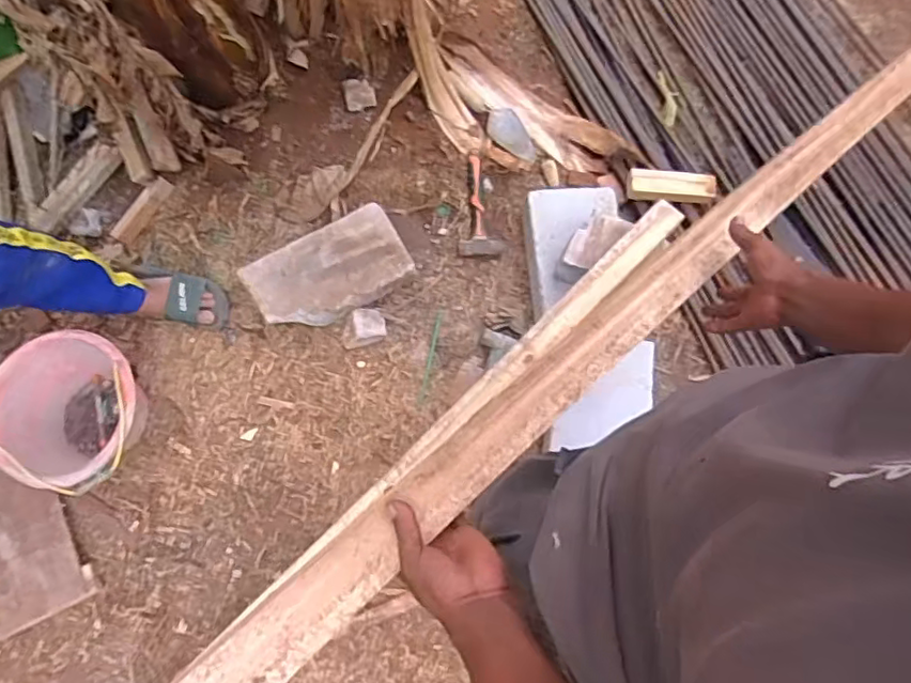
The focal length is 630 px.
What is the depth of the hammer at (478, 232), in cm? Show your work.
Edge pixels: (477, 155), (473, 257)
Real size across the view ~ 24.8 cm
Apparent size = sqrt((477 - 473)**2 + (257 - 155)**2) = 102 px
Distance = focal length * real size / apparent size = 630 * 24.8 / 102 = 153.2 cm
